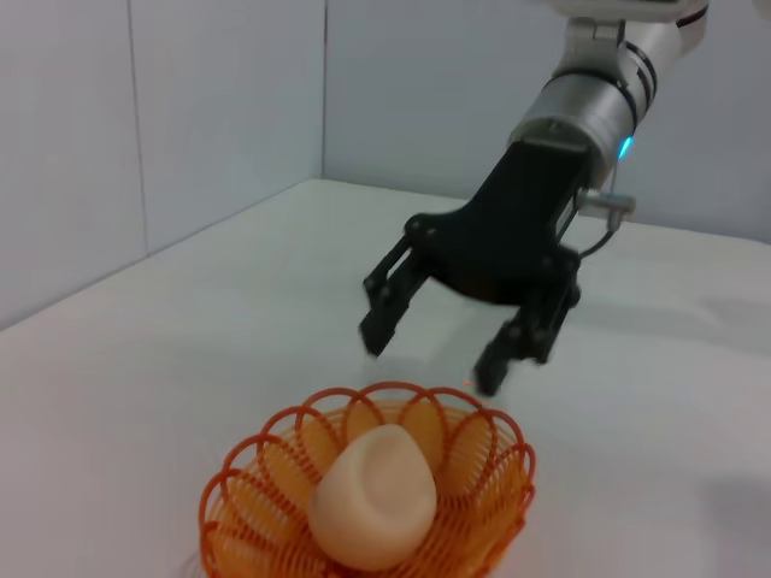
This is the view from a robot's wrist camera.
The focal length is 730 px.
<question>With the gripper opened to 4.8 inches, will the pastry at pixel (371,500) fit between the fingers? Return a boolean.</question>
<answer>True</answer>
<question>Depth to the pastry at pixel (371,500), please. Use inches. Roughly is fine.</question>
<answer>13</answer>
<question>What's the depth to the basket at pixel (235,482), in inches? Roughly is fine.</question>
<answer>13</answer>
